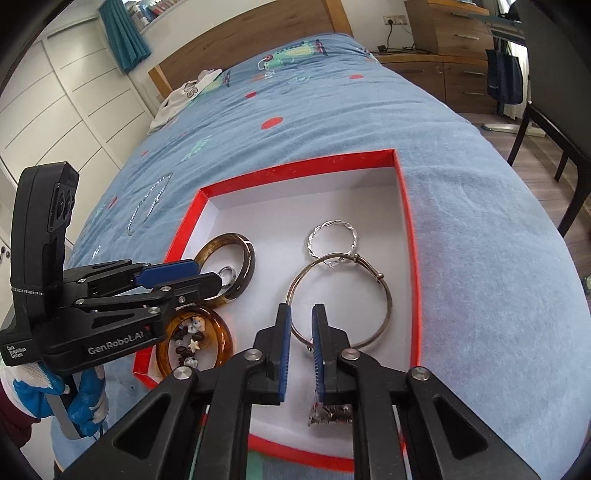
depth reading for the sparkly ornament located at (328, 410) ... 0.107 meters
nearer the camera, point (188, 107) or the red-rimmed white box located at (295, 170) ... the red-rimmed white box located at (295, 170)
measured depth of point (198, 199) ... 0.224 meters
distance from camera to point (112, 324) ... 0.080 meters
range to point (431, 203) ... 0.160 meters
point (448, 371) camera range ... 0.095 meters
true distance the sparkly ornament located at (328, 410) to the red-rimmed white box located at (295, 170) ... 0.183 meters
depth at point (298, 230) ... 0.193 meters
